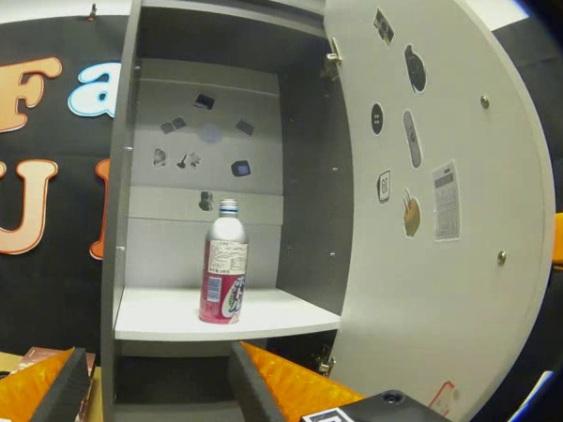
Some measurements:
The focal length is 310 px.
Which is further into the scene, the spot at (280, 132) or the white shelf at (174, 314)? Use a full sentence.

Comparing how far the spot at (280, 132) and the white shelf at (174, 314) are from the camera, the farther is the spot at (280, 132).

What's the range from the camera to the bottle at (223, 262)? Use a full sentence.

Judging by eye, the bottle at (223, 262) is 418 mm from the camera.

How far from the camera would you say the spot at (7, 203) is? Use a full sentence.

Relative to the camera, the spot at (7, 203) sits at a depth of 565 mm.

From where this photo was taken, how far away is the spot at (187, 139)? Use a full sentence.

Relative to the camera, the spot at (187, 139) sits at a depth of 656 mm.

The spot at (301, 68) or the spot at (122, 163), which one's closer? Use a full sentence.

Weighing the spot at (122, 163) against the spot at (301, 68) for camera distance, the nearer is the spot at (122, 163).

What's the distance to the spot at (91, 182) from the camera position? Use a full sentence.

Looking through the camera, the spot at (91, 182) is about 689 mm away.

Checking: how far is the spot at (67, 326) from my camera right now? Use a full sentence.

The spot at (67, 326) has a depth from the camera of 637 mm.

